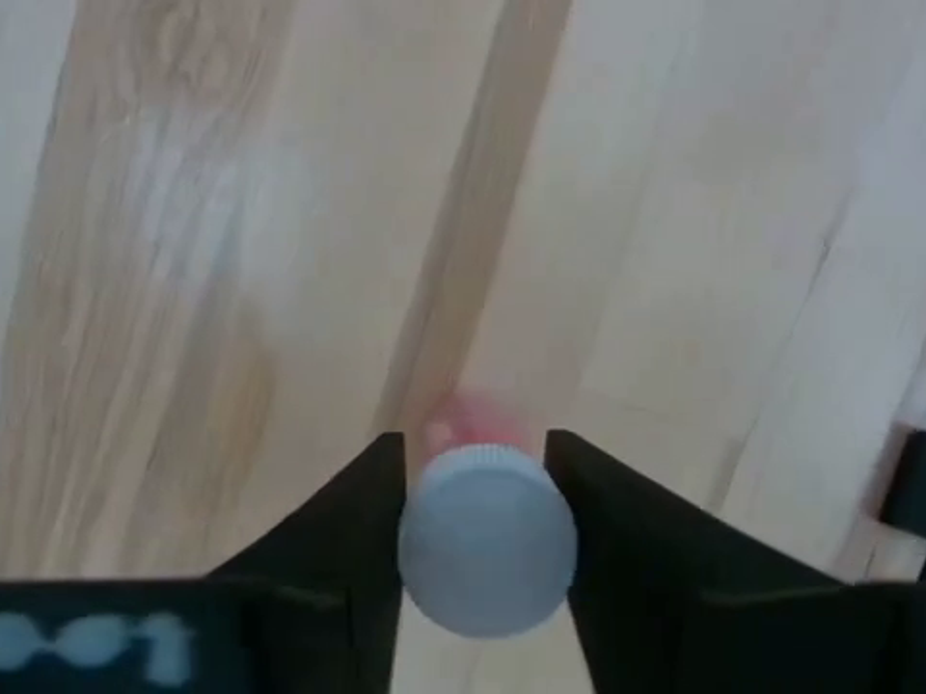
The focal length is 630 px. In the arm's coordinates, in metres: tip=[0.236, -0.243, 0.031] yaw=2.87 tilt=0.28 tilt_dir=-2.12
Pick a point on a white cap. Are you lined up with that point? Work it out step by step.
White cap: at (489, 531)
Spot straight below the gripper: (485, 463)
Offset right in the picture: about -0.003 m
Offset up in the picture: about -0.003 m
Picture right, in the arm's axes = (cos(yaw), sin(yaw)) = (cos(2.87), sin(2.87)) = (-0.963, 0.268)
Picture up, in the arm's axes = (-sin(yaw), cos(yaw)) = (-0.268, -0.963)
Move = offset right * picture right + offset up * picture up = -0.003 * (-0.963, 0.268) + (-0.003) * (-0.268, -0.963) = (0.004, 0.002) m
Goal = tip + move = (0.236, -0.243) + (0.004, 0.002) = (0.240, -0.241) m
Distance to move = sqrt(0.004^2 + 0.002^2) = 0.004 m
Lined up (within 0.02 m)? 0.004 < 0.02, so yes
